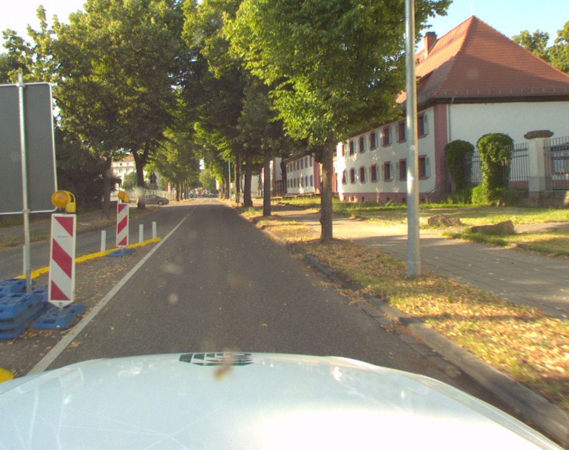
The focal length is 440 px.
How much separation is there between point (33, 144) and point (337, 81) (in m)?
7.85

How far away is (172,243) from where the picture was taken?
41.7 feet

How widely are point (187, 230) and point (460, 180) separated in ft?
61.6

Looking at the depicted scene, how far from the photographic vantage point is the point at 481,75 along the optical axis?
32319 mm

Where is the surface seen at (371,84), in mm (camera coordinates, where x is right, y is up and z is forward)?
(2055, 3447, 11236)

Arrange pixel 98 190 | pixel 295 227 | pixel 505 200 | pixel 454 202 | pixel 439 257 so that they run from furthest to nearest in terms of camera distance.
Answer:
pixel 98 190 → pixel 454 202 → pixel 505 200 → pixel 295 227 → pixel 439 257

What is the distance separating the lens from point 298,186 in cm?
7843

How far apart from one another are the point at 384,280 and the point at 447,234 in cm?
618

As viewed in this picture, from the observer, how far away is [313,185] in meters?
66.4

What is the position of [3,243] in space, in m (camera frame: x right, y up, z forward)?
(-9.05, -0.62, 13.00)

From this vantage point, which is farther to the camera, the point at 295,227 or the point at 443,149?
the point at 443,149

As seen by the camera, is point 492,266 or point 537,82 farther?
point 537,82

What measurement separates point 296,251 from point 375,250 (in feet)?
6.40

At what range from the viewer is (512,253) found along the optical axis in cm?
963

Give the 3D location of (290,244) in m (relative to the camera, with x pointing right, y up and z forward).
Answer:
(0.06, -0.50, 12.24)

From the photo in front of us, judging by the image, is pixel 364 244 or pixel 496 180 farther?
pixel 496 180

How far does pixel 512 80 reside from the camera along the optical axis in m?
32.3

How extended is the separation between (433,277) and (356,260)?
6.14 ft

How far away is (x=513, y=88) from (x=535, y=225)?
20.4 meters

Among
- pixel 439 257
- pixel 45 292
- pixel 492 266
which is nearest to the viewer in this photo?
pixel 45 292

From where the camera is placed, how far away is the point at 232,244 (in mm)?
12875

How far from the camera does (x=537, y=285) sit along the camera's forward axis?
6.87 m

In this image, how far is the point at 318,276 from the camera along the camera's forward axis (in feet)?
27.2
